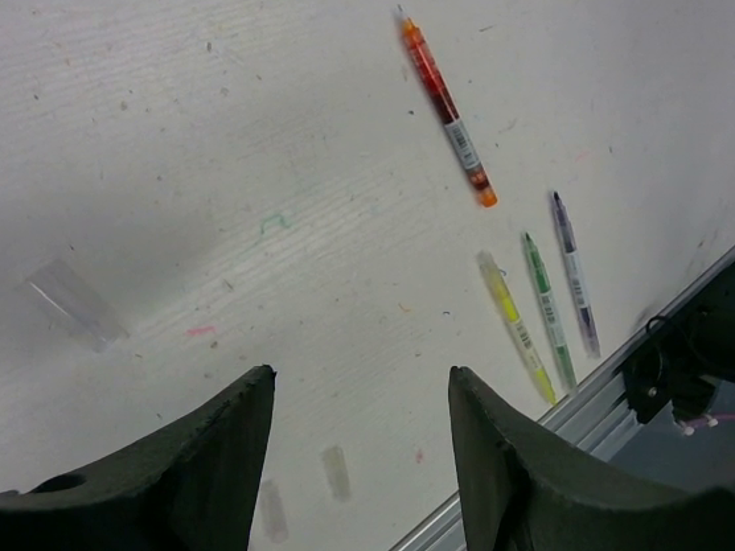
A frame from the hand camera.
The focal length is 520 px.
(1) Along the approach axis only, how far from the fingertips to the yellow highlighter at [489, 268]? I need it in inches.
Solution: 5.8
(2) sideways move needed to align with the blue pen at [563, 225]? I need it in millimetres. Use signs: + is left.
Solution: -126
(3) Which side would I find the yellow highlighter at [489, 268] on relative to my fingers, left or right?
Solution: right
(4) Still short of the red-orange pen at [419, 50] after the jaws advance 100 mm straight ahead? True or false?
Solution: true
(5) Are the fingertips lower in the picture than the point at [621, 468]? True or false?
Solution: false
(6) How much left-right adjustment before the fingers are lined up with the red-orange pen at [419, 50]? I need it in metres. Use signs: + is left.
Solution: -0.021
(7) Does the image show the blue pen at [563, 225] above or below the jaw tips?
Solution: above
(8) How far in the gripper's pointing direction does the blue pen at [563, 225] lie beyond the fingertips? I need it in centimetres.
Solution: 19.0
